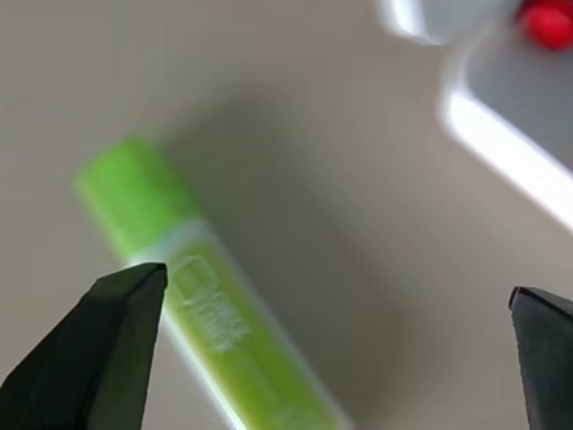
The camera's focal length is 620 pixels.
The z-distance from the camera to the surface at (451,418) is 15.2 cm.
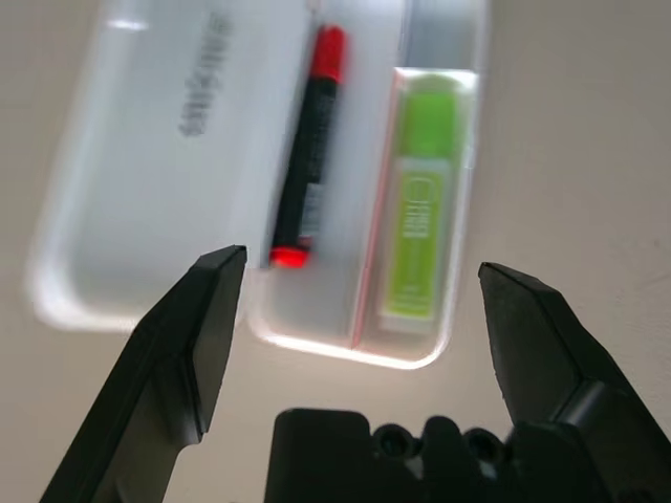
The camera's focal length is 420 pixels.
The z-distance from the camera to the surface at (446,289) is 18.2 cm.
